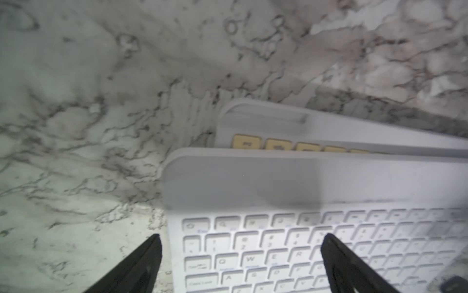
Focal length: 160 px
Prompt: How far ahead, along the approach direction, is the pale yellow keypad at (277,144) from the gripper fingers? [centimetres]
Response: Approximately 1.3 cm

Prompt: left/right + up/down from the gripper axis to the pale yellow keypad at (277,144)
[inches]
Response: Right 0.8 in / up 2.1 in

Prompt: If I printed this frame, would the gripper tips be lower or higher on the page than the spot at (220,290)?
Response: Higher

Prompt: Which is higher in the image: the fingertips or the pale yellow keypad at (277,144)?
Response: The pale yellow keypad at (277,144)

